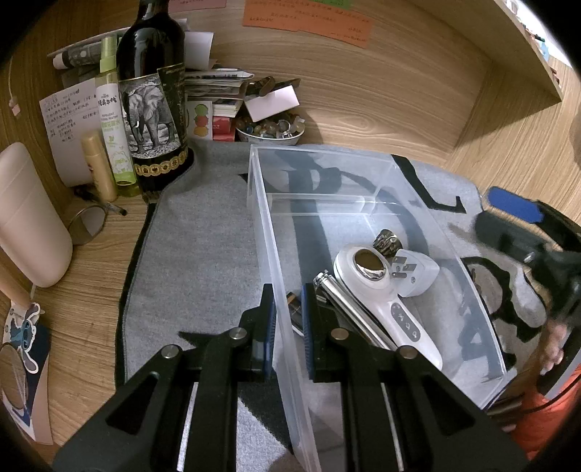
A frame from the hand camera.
What distance is the dark wine bottle seen at column 152, row 90 from the camera at (centimetres)? Answer in JSON.
Answer: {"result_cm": 13.5}
Is the grey mat seen at column 199, row 236 less than 10 cm away from where the picture was taken? Answer in JSON.
Answer: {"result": false}
Range to the point at column 154, row 204 (centimetres)? Answer in JSON.
Answer: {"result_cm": 22.1}
what depth is the green spray bottle seen at column 116, row 119 at
I need it in centimetres. Answer in JSON.
Answer: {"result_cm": 16.2}
Could you estimate how far the point at column 336, row 288 is from the camera (centimetres)? Answer in JSON.
Answer: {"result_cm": 17.4}
If I'm looking through this camera, how far away is the point at column 313, row 358 (centimetres)? Answer in JSON.
Answer: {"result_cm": 6.8}
the depth at the point at column 167, row 233 (centimetres)? Answer in JSON.
Answer: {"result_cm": 20.1}
How much distance separates the camera from the white plug adapter seen at column 417, row 276 (centimetres)? Answer in JSON.
Answer: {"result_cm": 16.5}
